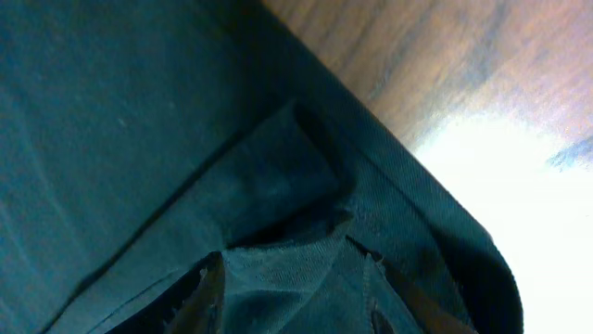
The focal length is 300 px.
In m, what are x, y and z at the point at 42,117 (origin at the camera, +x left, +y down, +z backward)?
(0.129, -0.025, -0.153)

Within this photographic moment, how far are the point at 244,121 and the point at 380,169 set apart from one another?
0.186 feet

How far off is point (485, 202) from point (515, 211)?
0.011 m

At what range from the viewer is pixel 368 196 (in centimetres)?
11.9

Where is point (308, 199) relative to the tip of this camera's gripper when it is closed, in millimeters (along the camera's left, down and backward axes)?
(-6, -21, -33)

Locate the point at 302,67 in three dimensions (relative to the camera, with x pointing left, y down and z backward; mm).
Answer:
(-3, -35, -108)

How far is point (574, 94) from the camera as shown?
90mm

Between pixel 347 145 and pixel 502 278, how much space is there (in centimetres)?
8.0

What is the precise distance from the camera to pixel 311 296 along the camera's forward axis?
0.145 metres

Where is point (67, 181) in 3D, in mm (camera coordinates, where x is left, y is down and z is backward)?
(126, 9, -166)

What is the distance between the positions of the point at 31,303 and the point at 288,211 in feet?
0.774

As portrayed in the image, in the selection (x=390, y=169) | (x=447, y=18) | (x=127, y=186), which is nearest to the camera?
(x=447, y=18)

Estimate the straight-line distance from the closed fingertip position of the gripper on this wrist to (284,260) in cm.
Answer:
4.3

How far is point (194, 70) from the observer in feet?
0.395

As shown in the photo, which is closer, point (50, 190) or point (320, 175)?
point (320, 175)

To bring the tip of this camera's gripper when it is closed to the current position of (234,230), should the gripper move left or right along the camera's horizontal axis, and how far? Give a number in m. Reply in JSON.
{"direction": "left", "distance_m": 0.028}

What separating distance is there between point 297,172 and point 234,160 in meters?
0.028

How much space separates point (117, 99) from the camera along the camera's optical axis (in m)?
0.136

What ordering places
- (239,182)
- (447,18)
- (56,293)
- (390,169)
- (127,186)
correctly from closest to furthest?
(447,18) < (390,169) < (239,182) < (127,186) < (56,293)

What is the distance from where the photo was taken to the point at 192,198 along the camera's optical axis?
144 millimetres

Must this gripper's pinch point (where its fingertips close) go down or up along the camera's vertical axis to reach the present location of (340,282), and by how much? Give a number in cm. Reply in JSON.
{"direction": "down", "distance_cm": 1.9}

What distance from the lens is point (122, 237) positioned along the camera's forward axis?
171mm

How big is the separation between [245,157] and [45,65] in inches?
4.17

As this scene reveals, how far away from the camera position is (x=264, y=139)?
122 millimetres

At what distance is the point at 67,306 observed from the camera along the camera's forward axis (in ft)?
0.707

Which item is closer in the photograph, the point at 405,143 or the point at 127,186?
the point at 405,143

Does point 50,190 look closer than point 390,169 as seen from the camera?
No
